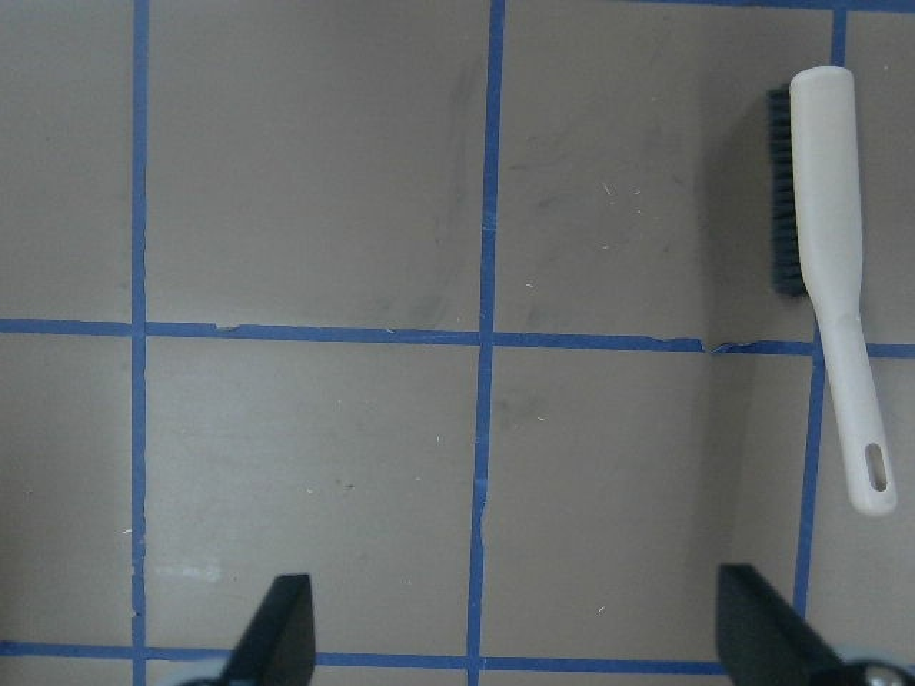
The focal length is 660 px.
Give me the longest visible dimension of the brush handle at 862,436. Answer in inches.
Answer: 4.7
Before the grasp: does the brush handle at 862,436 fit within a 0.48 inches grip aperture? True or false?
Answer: False.
